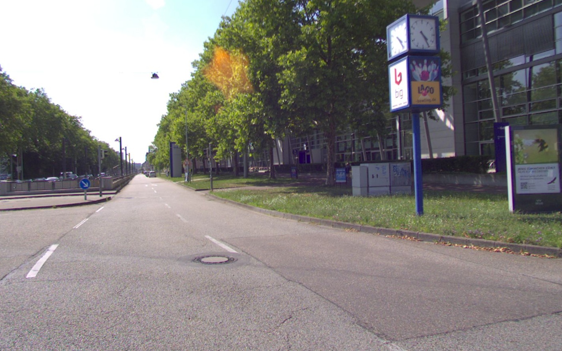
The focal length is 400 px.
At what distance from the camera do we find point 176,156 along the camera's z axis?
67.9 meters

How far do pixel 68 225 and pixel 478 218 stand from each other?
1164 cm

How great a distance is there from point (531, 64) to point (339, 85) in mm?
23579

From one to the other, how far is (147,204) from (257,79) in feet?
29.8

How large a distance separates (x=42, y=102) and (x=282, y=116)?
7155cm

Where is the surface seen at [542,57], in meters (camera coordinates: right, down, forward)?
(21.59, -9.55, 34.17)

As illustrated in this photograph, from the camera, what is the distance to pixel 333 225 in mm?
10953

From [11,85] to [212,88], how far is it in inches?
947

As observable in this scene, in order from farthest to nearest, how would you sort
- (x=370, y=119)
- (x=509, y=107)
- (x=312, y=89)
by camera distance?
(x=509, y=107), (x=370, y=119), (x=312, y=89)

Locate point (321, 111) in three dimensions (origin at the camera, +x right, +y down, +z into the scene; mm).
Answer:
(2142, -3347, 21465)

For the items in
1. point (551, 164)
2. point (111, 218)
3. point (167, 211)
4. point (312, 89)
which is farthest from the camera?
point (312, 89)

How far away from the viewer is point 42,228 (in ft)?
38.2

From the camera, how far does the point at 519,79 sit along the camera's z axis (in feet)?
126

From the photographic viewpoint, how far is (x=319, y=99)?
846 inches

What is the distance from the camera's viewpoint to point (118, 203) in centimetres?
2339

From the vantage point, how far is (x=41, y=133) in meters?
71.6

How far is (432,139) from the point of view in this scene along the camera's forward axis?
4439 cm

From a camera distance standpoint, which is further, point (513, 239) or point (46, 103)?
point (46, 103)

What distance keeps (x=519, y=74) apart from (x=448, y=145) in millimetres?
8748

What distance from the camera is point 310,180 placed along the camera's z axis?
39945mm

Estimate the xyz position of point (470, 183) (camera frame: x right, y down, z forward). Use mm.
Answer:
(11219, 405, 24561)

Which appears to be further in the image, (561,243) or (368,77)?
(368,77)

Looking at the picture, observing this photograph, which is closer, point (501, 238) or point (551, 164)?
point (501, 238)
